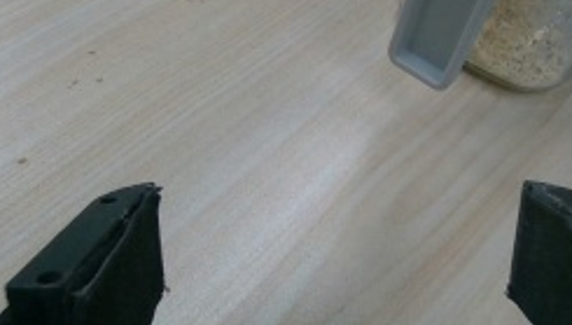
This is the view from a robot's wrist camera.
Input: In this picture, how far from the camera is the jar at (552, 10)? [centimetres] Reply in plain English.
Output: The jar at (552, 10) appears at a camera distance of 15.4 centimetres.
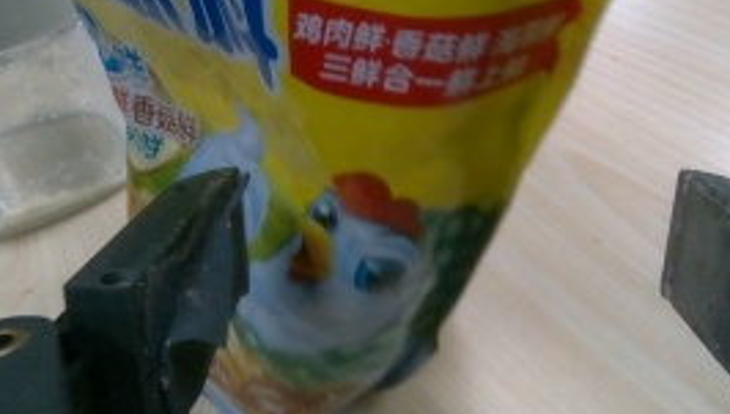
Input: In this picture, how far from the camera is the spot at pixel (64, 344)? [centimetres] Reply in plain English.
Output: The spot at pixel (64, 344) appears at a camera distance of 6.7 centimetres.
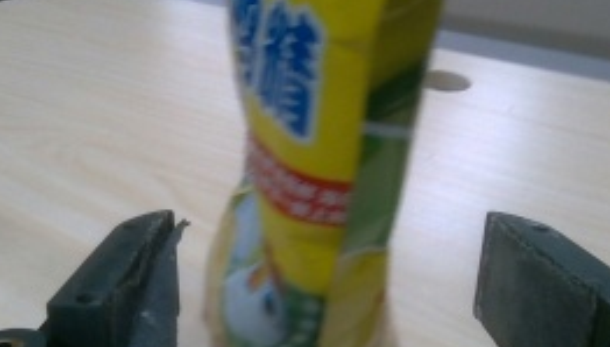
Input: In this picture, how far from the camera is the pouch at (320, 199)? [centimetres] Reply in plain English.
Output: The pouch at (320, 199) appears at a camera distance of 10.1 centimetres.
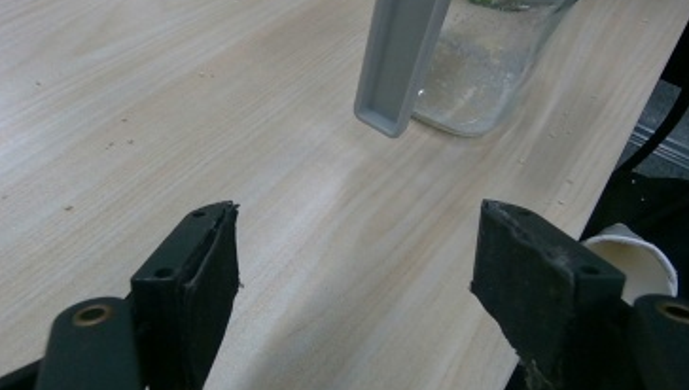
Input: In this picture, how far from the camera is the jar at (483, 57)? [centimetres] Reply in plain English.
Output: The jar at (483, 57) appears at a camera distance of 16.2 centimetres.
